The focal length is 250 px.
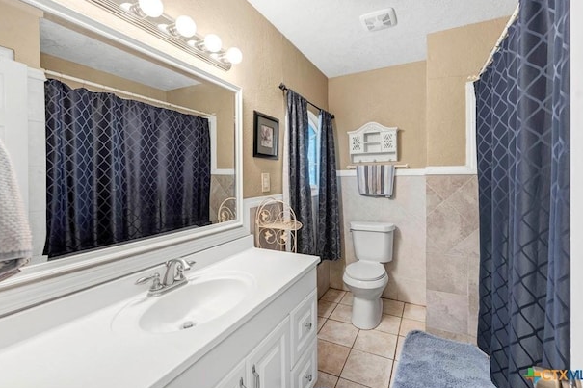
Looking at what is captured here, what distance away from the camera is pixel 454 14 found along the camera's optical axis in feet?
5.48

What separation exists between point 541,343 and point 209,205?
1.46m

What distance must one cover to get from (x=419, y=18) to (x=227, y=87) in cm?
141

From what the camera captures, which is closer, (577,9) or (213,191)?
(577,9)

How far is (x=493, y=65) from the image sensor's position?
1251mm

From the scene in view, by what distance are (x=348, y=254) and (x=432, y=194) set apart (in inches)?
44.3

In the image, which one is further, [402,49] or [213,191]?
[402,49]

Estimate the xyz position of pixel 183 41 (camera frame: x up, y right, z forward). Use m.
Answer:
(0.71, -0.50, 1.19)

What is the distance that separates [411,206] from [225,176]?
5.94 ft

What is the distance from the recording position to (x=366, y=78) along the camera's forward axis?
257 cm

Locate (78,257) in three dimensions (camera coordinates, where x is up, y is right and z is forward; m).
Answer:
(-0.21, -0.70, 0.87)

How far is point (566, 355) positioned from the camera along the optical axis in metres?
0.55

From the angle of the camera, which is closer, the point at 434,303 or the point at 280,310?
the point at 280,310

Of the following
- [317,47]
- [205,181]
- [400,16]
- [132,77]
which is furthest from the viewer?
[317,47]

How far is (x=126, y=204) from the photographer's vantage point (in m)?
1.03

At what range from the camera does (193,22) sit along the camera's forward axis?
3.82 ft

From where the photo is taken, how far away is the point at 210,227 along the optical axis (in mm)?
1368

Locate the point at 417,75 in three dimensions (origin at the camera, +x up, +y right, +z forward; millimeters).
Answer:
(1123, 1196, 2358)

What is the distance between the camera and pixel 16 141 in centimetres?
75

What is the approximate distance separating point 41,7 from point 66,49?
12 cm

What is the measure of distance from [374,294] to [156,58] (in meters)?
2.07

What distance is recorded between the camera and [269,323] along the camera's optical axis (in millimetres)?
978

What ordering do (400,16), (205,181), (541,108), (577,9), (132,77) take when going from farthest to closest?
(400,16), (205,181), (132,77), (541,108), (577,9)
